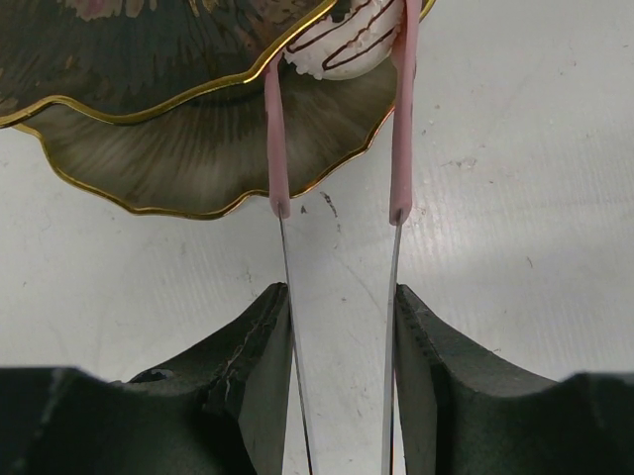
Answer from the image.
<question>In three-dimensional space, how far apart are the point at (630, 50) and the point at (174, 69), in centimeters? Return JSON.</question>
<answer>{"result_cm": 26}</answer>
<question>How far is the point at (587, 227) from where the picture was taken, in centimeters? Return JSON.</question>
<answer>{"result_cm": 25}</answer>
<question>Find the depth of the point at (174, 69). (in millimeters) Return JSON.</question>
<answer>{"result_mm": 119}</answer>
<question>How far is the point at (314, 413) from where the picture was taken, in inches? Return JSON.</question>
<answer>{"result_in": 11}</answer>
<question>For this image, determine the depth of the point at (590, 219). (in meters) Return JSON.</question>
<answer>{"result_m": 0.25}</answer>
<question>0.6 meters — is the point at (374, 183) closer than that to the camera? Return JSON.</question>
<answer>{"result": true}</answer>
